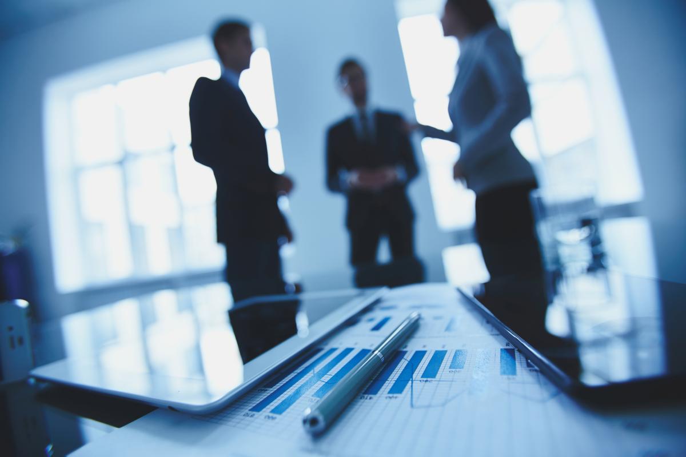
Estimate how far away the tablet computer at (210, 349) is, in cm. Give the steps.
Edges: (32, 375), (386, 291)
True size across the view ≈ 37.5 cm
Size in the image = √((386 - 32)² + (375 - 291)²) = 364 px
Focal length ≈ 280 px
Distance from the camera = focal length · true size / size in the image = 280 · 37.5 / 364 = 28.8 cm
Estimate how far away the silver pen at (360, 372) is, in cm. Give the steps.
Edges: (420, 316), (306, 431)
True size across the view ≈ 9.8 cm
Size in the image = √((420 - 306)² + (431 - 316)²) = 162 px
Distance from the camera = focal length · true size / size in the image = 280 · 9.8 / 162 = 16.9 cm
